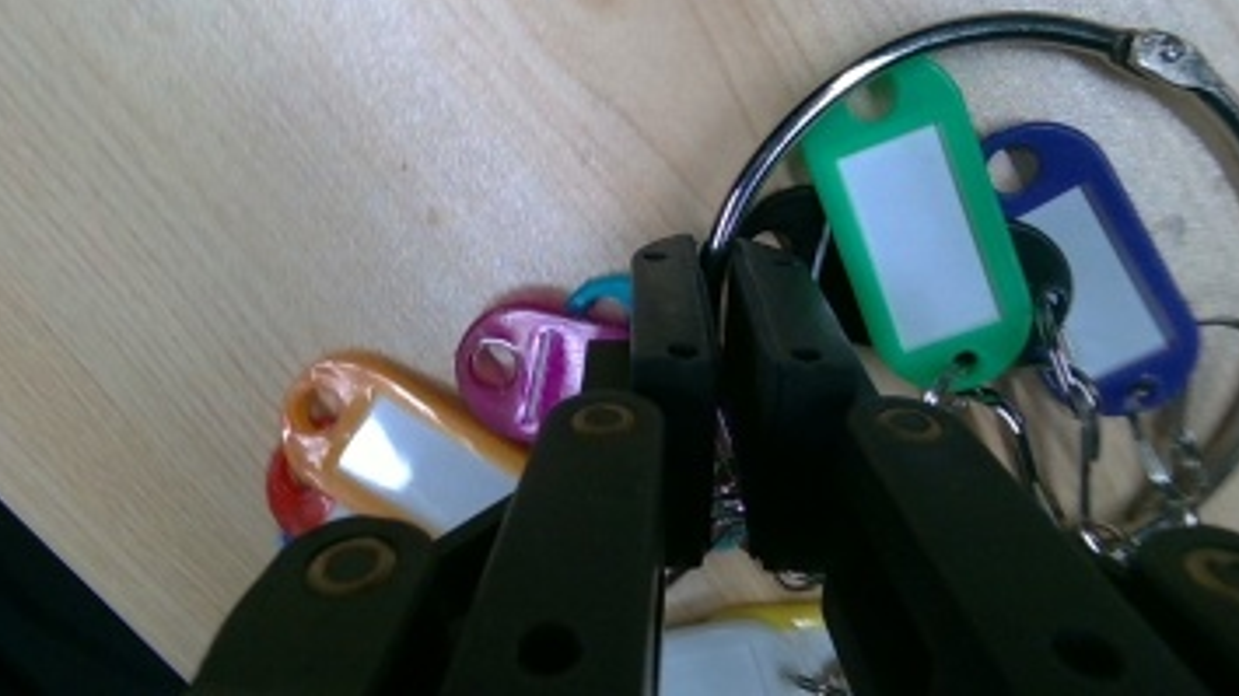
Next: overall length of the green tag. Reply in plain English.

The true length of the green tag, not its pixel size, is 4.5 cm.

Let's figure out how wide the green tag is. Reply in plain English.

The real-world width of the green tag is close to 2.2 cm.

